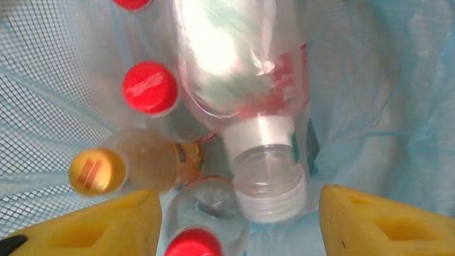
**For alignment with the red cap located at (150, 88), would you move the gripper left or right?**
Left for the red cap located at (150, 88).

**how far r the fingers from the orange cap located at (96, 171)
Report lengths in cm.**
Close to 12.4 centimeters.

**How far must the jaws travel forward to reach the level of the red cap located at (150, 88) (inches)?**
Roughly 3.3 inches.

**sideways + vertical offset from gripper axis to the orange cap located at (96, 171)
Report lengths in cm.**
It's 8.6 centimeters left and 5.2 centimeters down in the gripper's frame.

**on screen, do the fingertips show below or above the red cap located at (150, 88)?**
The fingertips appear below the red cap located at (150, 88) in the photo.

